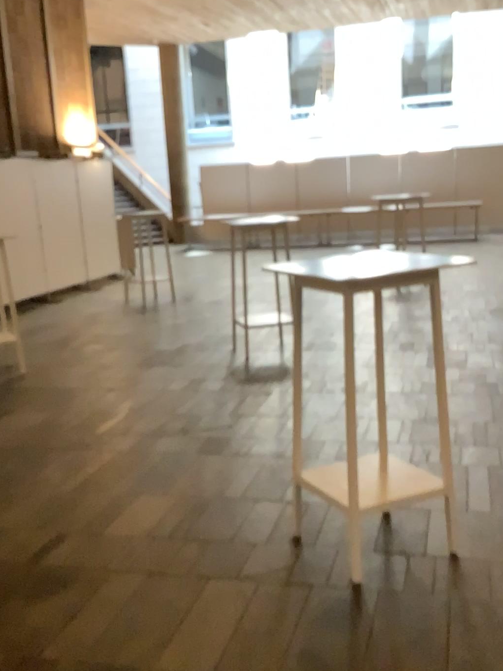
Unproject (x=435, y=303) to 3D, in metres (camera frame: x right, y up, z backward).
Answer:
(0.69, 0.12, -3.00)

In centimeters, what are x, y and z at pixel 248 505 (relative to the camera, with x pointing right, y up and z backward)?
(-2, -81, -375)

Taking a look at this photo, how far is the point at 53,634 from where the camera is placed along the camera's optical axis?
275 centimetres

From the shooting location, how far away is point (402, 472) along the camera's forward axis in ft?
11.3

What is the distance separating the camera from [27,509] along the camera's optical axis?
3.90m

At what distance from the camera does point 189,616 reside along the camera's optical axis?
2.82m

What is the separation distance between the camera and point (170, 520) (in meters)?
3.65

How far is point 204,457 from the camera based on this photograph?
436cm

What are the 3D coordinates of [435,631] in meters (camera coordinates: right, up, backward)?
(0.62, -1.00, -2.67)

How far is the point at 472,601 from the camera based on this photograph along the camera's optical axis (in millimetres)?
2849

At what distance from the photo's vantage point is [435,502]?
3196 mm

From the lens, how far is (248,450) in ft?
14.5
